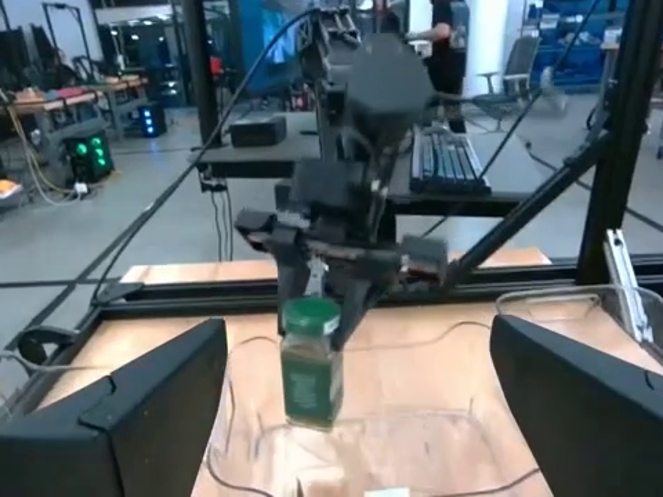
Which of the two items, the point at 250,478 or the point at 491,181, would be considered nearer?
the point at 250,478

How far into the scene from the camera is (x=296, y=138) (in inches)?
42.54

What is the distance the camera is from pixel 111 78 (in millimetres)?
4872

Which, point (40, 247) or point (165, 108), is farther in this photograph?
point (165, 108)

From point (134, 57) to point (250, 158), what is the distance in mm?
4925

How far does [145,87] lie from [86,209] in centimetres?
216.7

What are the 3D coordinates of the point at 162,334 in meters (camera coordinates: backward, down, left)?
(-0.610, 0.120, 0.235)

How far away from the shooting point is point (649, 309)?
1.874ft

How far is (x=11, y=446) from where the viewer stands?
0.041 metres

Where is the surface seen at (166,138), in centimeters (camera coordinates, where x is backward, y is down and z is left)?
(-537.1, -133.7, 201.3)

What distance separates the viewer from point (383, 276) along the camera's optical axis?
1.144 ft

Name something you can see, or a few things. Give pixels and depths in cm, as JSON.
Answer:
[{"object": "jar", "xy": [311, 361], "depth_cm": 33.3}]

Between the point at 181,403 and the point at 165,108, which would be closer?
the point at 181,403

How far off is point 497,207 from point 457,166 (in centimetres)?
13.2

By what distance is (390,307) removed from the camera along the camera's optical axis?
654mm

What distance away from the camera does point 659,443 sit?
6.2 centimetres

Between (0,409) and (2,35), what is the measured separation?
4.633 meters

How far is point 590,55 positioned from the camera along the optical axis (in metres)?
4.962
